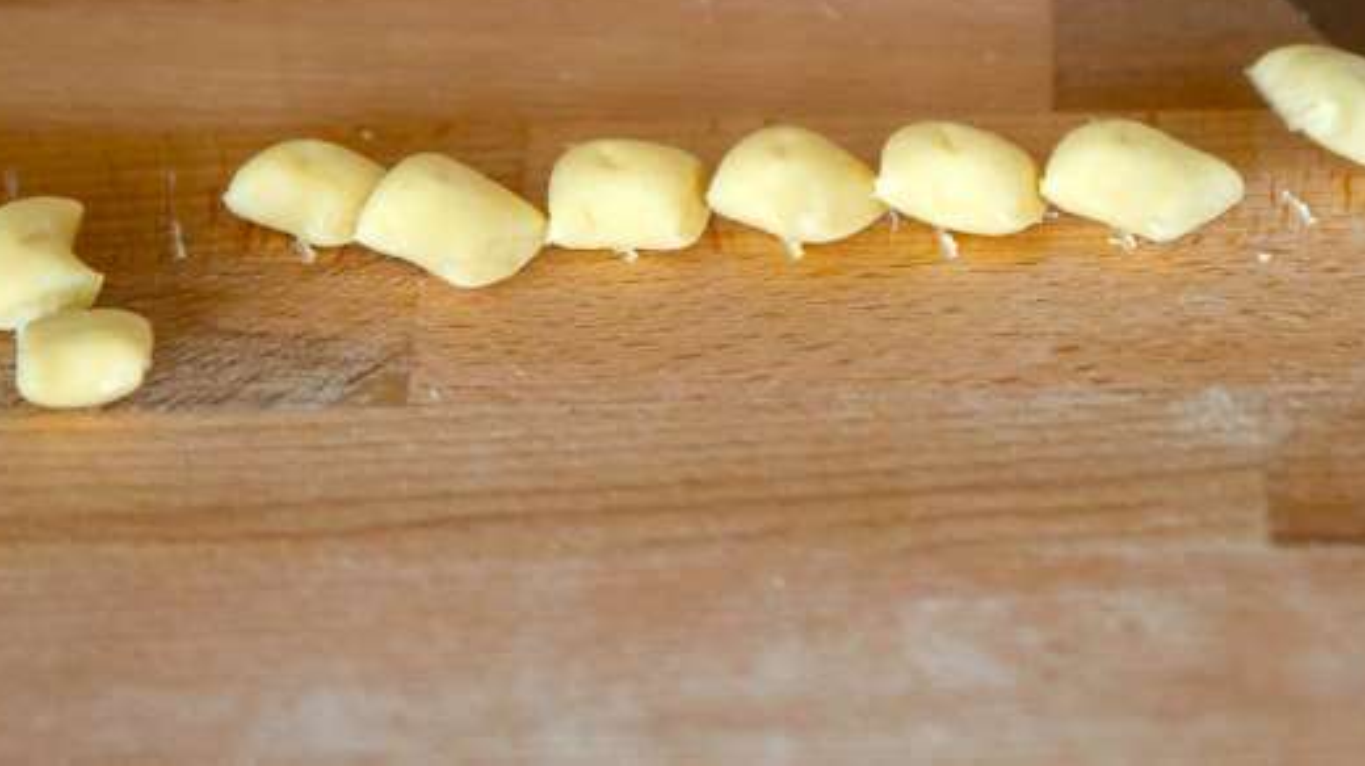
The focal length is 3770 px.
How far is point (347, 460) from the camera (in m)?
0.477
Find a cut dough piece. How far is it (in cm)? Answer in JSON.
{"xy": [1137, 179], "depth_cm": 49.5}
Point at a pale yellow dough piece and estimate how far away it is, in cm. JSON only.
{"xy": [1355, 111], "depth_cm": 50.0}
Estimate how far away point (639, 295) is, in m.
0.498
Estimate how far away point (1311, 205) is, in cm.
50.4
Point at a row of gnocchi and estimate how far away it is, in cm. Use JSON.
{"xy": [825, 182], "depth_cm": 49.9}
